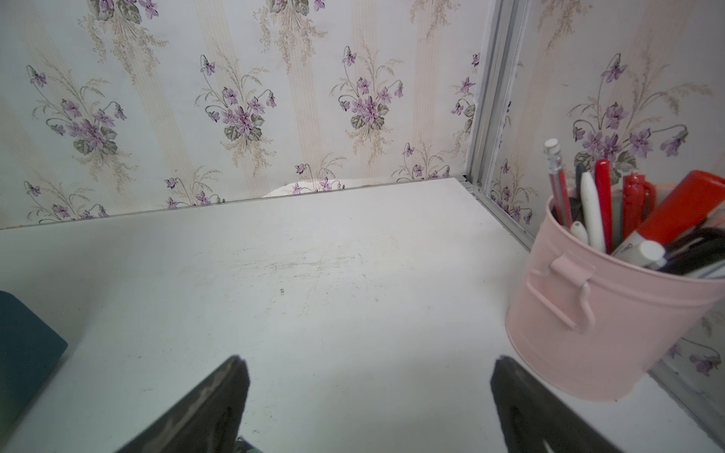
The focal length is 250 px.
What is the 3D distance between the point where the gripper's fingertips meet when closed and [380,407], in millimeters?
117

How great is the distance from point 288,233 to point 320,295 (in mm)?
126

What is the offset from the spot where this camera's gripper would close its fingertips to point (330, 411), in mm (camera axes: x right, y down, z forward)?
(-24, 76, 90)

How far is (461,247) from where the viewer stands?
32.1 centimetres

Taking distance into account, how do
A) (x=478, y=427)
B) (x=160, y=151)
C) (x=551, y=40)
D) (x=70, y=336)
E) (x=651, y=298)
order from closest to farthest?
(x=651, y=298)
(x=478, y=427)
(x=70, y=336)
(x=551, y=40)
(x=160, y=151)

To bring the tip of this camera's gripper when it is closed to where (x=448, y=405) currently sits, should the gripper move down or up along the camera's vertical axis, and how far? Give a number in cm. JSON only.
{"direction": "down", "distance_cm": 7.1}

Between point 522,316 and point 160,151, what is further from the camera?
point 160,151

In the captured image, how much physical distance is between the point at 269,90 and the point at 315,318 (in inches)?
14.00

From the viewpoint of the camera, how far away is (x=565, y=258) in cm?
16.0

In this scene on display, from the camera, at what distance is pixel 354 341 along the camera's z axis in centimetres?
22.8

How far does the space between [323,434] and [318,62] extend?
44.8cm

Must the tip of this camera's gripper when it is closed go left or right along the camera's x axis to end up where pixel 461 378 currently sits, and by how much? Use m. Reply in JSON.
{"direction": "right", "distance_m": 0.077}

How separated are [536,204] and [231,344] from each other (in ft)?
1.423

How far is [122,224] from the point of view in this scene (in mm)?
411

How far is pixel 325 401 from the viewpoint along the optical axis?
0.191 m

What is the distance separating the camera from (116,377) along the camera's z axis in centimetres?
21.4

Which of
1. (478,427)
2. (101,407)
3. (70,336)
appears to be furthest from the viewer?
(70,336)

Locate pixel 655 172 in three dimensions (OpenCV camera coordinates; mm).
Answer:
(285, -48, 247)

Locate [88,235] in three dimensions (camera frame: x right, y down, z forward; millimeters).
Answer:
(-426, 14, 393)

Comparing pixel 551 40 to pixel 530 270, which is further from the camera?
pixel 551 40

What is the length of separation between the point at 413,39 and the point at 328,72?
0.146m

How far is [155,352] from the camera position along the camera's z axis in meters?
0.230

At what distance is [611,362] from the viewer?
0.539 feet

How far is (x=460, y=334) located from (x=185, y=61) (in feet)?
1.662

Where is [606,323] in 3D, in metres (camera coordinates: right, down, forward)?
(0.149, 0.056, 0.154)

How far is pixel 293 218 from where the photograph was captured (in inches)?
15.66
